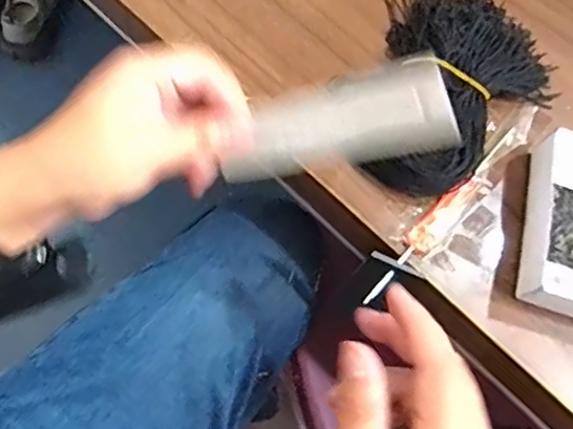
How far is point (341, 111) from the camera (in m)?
0.286
